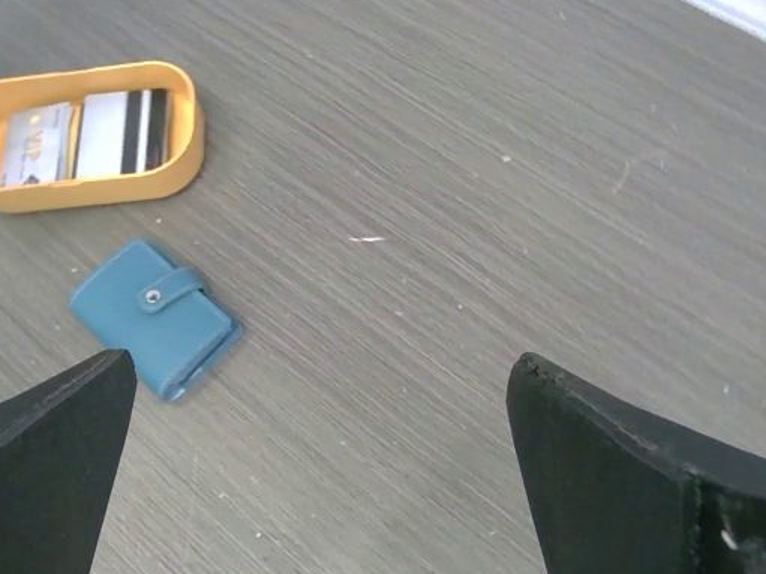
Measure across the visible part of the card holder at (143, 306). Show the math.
Actual size: about 10.6 cm
Edge pixels: (105, 264), (209, 368)
Size in the image = sqrt((209 - 105)^2 + (368 - 264)^2) = 147 px
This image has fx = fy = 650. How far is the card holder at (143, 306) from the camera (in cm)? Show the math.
Depth = focal length * actual size / size in the image = 650 * 10.6 / 147 = 46.9 cm
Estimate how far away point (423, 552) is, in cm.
39.5
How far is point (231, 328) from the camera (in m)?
0.45
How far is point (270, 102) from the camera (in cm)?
52.7
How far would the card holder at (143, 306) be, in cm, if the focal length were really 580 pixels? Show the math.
Depth = focal length * actual size / size in the image = 580 * 10.6 / 147 = 41.8 cm
